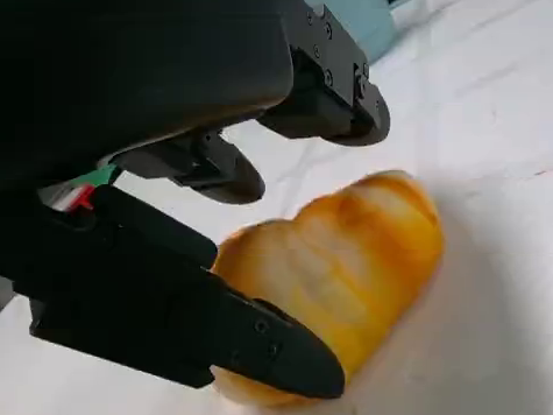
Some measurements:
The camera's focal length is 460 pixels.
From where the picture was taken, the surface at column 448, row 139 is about 224 mm away.
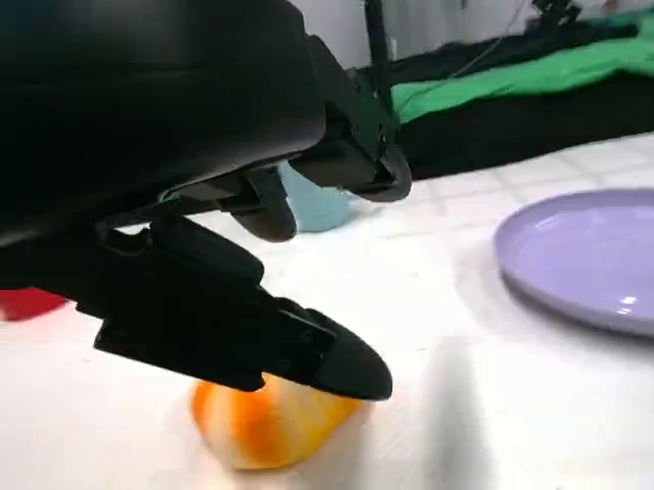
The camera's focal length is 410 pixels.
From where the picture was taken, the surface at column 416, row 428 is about 217 mm away.
